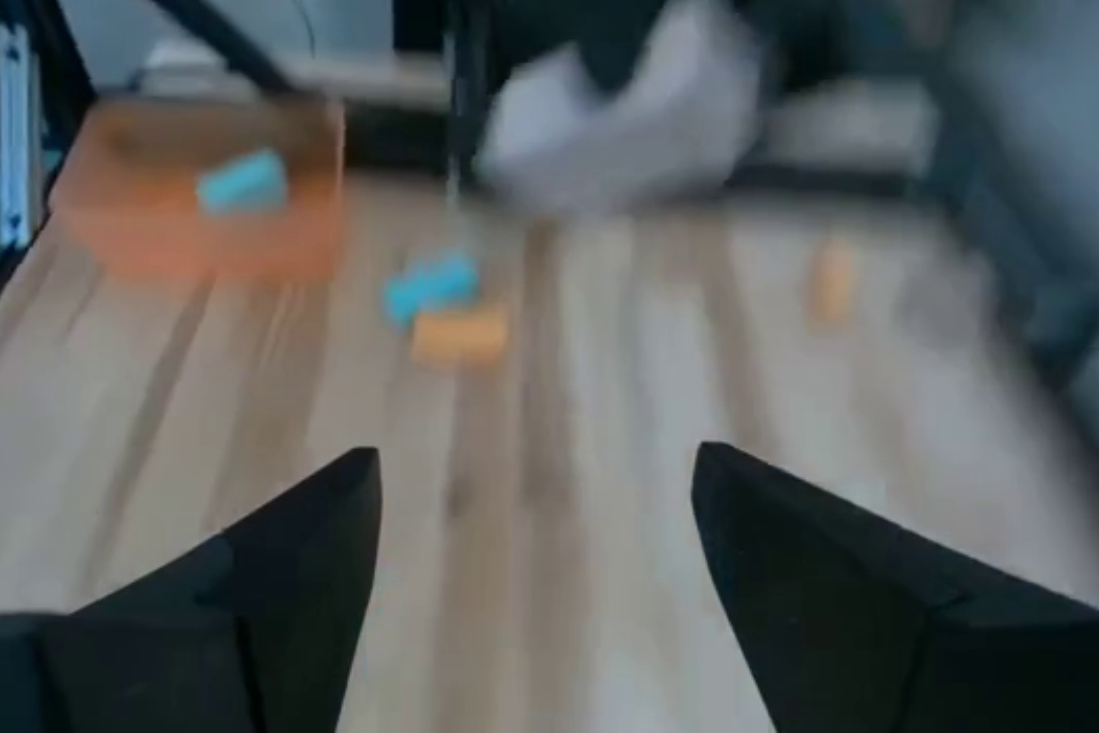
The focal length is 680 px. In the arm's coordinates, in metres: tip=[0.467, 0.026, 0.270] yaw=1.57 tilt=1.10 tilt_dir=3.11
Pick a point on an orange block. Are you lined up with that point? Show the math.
Orange block: pixel (459, 336)
Going straight down, the gripper lands: below the image
Offset right in the image ≈ -0.005 m
Offset up in the image ≈ 0.265 m
Image right, in the arm's axes = (cos(yaw), sin(yaw)) = (cos(1.57), sin(1.57)) = (0.001, 1.000)
Image up, in the arm's axes = (-sin(yaw), cos(yaw)) = (-1.000, 0.001)
Move = offset right × image right + offset up × image up = -0.005 × (0.001, 1.000) + 0.265 × (-1.000, 0.001) = (-0.265, -0.005) m
Target = tip + move = (0.467, 0.026) + (-0.265, -0.005) = (0.202, 0.021) m
Distance to move = √((-0.265)² + (-0.005)²) = 0.265 m
Lined up (within 0.02 m)? 0.265 ≥ 0.02, so no
